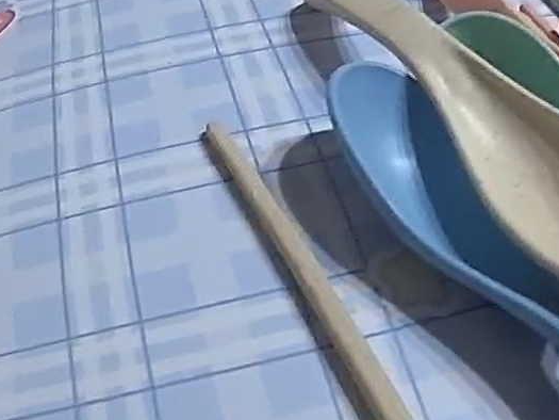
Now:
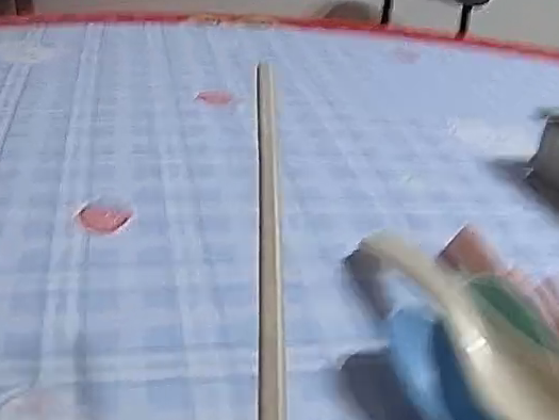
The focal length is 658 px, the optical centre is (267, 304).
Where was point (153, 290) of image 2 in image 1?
[29, 104]
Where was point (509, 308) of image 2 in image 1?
[516, 65]
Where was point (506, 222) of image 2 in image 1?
out of view
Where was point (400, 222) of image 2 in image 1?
out of view
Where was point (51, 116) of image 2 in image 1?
out of view
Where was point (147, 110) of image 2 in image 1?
out of view
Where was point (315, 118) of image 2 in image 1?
out of view
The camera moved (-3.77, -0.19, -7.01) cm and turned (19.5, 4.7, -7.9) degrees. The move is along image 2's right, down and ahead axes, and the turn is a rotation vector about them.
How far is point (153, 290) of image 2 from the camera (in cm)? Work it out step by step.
Same point in image 1: (29, 104)
Lens distortion: too large to triangulate
Depth by eye ≈ 26.0 cm
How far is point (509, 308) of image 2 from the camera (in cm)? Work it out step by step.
Same point in image 1: (516, 65)
Lens distortion: too large to triangulate
Depth by eye ≈ 23.7 cm
